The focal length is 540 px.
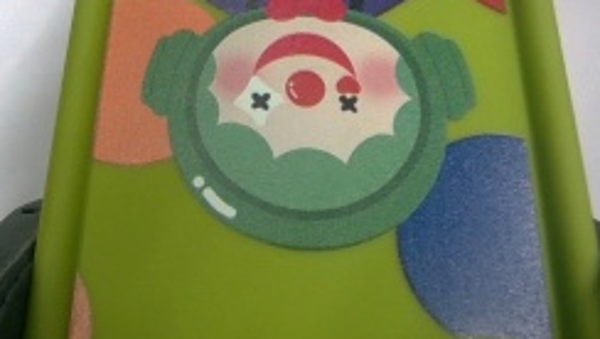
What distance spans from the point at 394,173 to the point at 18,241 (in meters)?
0.050

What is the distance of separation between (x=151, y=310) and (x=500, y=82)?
0.055m

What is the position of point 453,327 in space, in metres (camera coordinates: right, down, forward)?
(0.018, 0.019, 0.065)

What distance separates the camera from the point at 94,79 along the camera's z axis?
0.235ft

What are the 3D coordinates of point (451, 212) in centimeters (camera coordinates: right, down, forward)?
(1.9, 0.6, 7.0)

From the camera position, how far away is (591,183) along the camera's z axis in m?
0.178

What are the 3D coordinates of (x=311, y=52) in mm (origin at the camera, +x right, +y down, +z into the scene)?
(1, -16, 76)

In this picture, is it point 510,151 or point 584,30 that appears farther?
point 584,30

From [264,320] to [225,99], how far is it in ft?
0.097

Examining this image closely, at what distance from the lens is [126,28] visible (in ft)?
0.247

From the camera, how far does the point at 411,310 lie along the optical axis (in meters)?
0.065

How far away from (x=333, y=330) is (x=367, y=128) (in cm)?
2.7

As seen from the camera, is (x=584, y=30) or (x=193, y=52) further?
(x=584, y=30)

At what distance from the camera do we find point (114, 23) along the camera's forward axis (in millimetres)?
76

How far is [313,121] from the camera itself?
0.072 metres

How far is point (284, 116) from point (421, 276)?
0.088 ft

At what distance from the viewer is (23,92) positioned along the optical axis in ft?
0.531

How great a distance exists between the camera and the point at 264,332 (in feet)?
0.206

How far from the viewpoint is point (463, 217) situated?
0.231 feet

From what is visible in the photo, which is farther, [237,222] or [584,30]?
[584,30]
